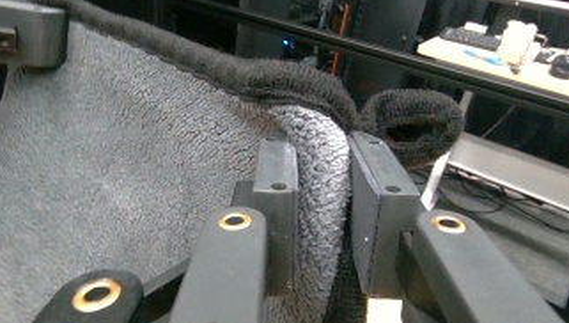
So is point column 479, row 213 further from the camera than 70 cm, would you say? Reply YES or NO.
YES
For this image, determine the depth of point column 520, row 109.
163.3 cm
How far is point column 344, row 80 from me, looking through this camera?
200.0 cm
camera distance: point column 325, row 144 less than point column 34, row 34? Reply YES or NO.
YES
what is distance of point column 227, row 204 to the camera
10.7 cm
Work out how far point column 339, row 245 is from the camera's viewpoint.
9.0 cm
